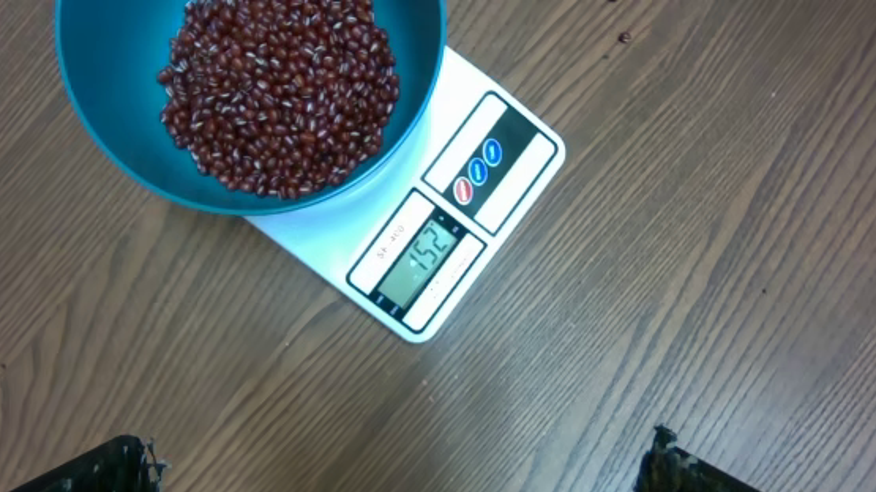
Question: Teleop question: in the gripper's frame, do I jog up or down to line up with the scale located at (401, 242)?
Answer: Down

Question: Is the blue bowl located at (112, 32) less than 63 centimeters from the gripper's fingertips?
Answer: Yes

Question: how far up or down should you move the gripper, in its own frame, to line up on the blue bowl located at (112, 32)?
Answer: Up 7.4 centimeters

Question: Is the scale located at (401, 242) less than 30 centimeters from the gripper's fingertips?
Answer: Yes

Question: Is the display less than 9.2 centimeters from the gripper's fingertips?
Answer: No

